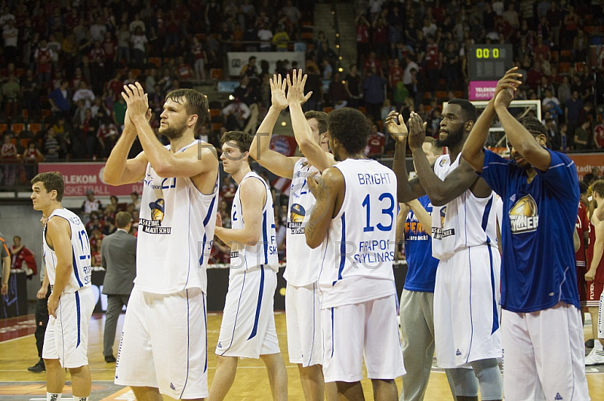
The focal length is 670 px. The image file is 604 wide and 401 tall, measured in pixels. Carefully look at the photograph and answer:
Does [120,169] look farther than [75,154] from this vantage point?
No

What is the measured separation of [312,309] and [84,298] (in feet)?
8.18

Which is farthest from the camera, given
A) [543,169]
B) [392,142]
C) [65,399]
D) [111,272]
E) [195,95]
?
[392,142]

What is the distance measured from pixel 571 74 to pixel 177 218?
18.5m

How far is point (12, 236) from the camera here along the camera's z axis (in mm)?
19469

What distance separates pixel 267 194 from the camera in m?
5.91

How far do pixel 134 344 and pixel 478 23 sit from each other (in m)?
20.1

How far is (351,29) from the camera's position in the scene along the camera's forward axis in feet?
80.5

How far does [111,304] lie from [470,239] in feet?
24.5

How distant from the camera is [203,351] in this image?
4277 millimetres

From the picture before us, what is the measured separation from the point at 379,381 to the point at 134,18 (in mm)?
20933

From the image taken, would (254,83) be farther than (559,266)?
Yes

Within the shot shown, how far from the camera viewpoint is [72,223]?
6652mm

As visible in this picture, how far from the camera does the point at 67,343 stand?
6371 mm

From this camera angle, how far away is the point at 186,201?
4359mm

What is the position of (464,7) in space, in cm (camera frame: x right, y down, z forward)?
(568, -676, 2338)

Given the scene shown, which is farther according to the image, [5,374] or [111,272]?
[111,272]

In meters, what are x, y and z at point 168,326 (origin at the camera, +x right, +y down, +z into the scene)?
(-0.83, 0.79, 4.17)

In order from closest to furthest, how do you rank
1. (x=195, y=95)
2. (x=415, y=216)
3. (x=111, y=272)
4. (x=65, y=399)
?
(x=195, y=95)
(x=415, y=216)
(x=65, y=399)
(x=111, y=272)

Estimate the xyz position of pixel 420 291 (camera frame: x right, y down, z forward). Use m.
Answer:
(0.92, 0.71, 5.24)

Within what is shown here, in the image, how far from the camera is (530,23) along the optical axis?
897 inches

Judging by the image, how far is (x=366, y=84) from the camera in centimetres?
2022

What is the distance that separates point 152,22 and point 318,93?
23.0 ft
